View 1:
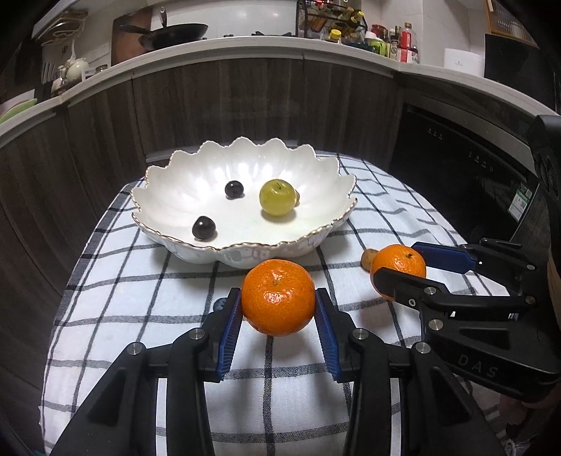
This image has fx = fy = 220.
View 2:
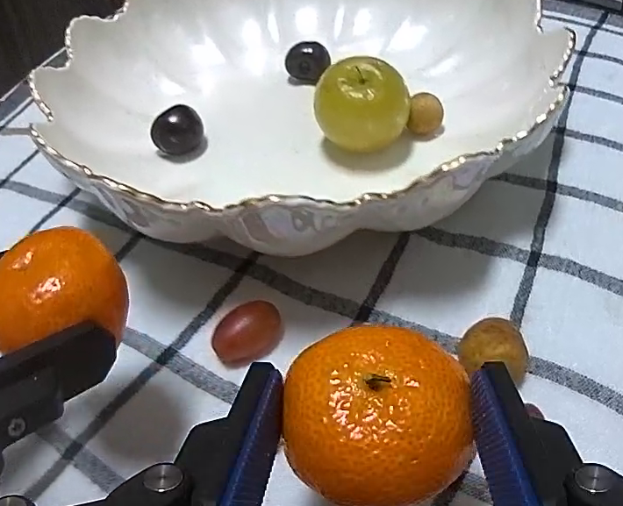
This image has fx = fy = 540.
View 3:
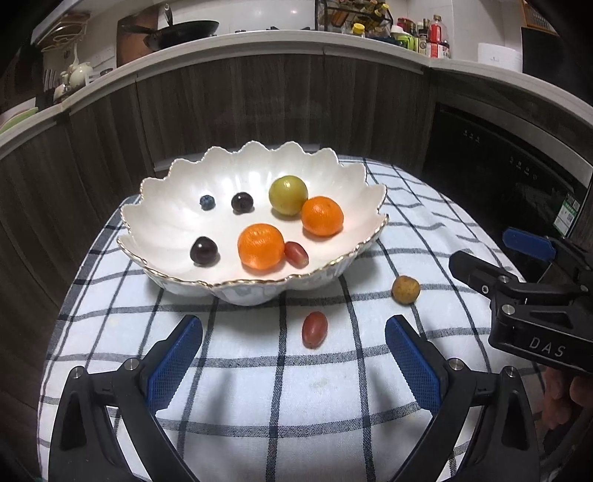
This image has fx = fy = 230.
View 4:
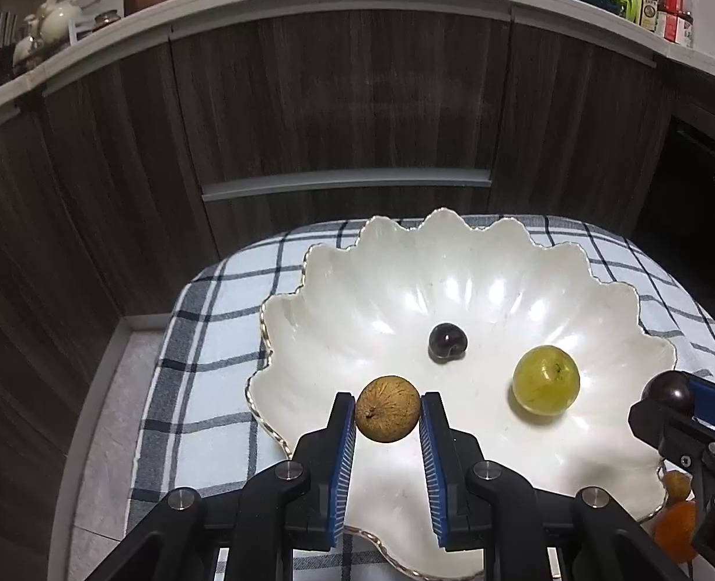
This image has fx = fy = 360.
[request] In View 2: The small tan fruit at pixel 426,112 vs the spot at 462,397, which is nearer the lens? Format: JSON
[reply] {"answer": "spot at 462,397"}
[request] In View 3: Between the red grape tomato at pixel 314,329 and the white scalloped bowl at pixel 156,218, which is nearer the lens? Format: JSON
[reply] {"answer": "red grape tomato"}
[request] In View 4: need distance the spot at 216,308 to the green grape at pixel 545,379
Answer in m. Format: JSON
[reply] {"answer_m": 0.284}
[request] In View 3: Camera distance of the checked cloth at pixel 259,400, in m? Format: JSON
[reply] {"answer_m": 0.133}
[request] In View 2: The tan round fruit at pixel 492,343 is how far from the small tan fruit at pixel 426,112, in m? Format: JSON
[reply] {"answer_m": 0.142}
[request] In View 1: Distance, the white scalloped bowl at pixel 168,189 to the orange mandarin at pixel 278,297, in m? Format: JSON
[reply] {"answer_m": 0.266}
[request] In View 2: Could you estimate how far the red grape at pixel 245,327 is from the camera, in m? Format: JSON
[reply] {"answer_m": 0.205}
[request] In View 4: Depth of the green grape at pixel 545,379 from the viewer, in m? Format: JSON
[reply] {"answer_m": 0.199}
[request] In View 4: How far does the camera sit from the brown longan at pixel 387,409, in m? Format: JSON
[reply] {"answer_m": 0.109}
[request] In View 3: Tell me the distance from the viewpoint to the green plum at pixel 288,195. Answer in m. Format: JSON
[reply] {"answer_m": 0.257}
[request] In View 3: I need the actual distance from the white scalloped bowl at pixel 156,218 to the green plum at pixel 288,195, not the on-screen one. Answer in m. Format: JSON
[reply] {"answer_m": 0.163}
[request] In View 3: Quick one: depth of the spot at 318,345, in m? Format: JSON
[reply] {"answer_m": 0.167}
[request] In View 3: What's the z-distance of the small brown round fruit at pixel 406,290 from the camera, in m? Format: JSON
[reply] {"answer_m": 0.182}
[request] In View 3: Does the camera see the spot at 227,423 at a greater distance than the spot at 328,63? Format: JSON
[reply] {"answer": false}
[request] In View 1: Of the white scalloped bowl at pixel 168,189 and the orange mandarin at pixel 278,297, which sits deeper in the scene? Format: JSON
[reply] {"answer": "white scalloped bowl"}
